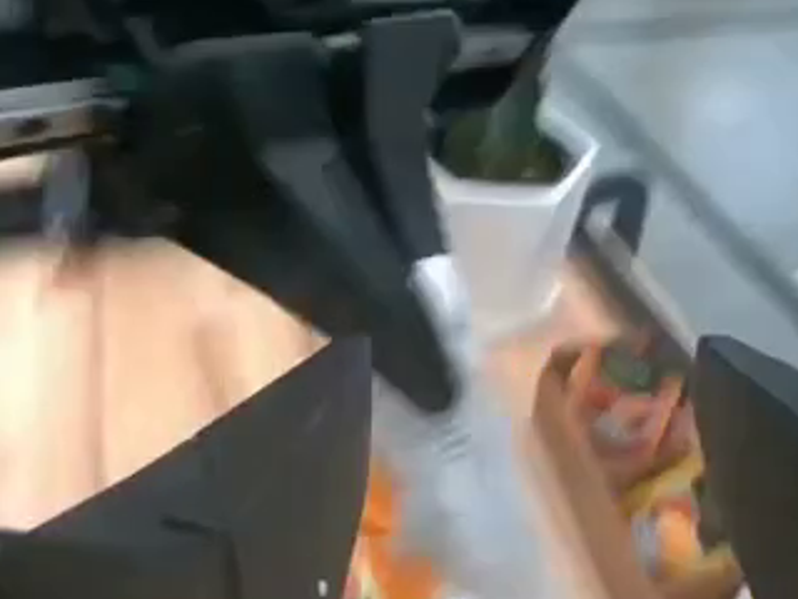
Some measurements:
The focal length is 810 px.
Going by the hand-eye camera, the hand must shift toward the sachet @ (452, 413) down.
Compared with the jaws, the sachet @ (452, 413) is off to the left.
